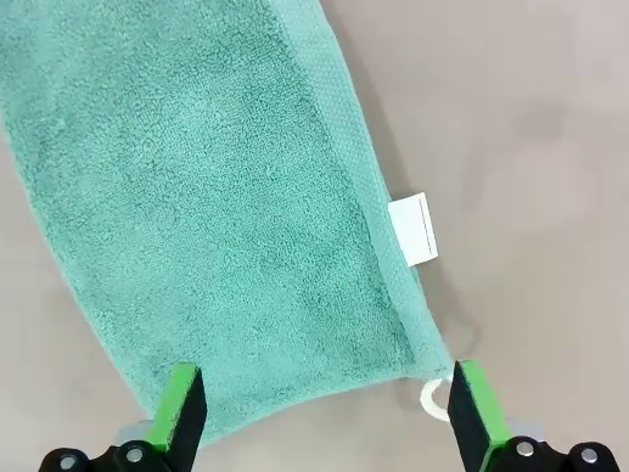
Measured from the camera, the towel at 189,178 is 20.3 cm away.
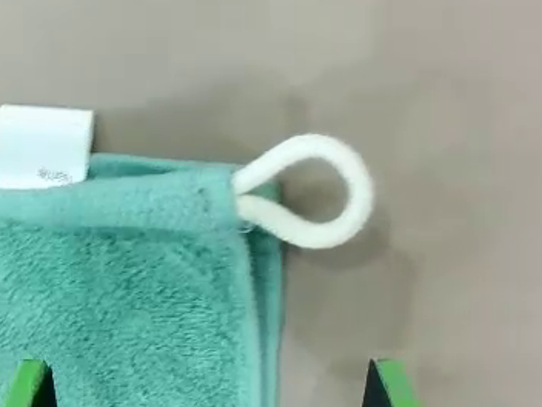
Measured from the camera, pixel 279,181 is 14.8 cm away.
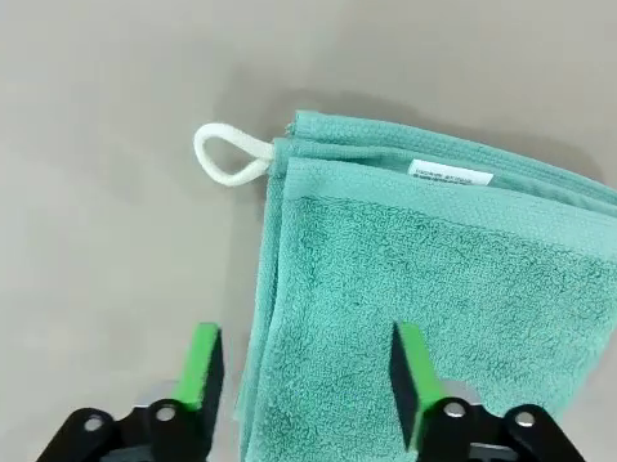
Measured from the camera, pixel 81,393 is 25.5 cm away.
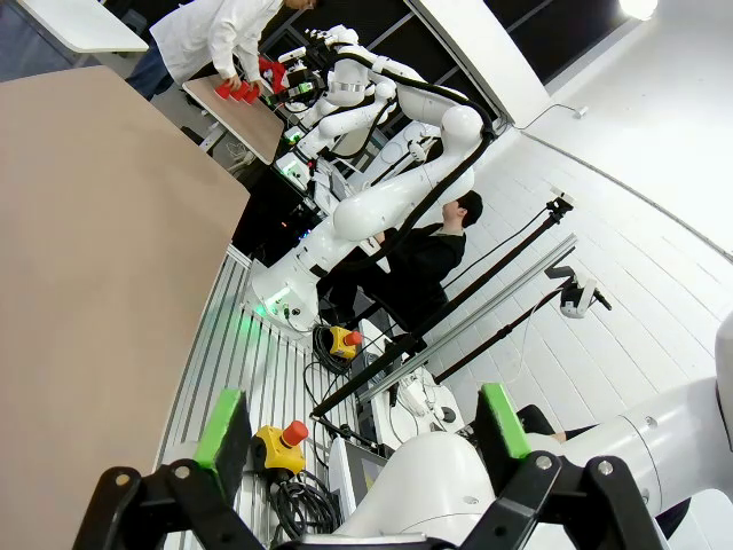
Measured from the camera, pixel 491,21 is 309.9 cm away.
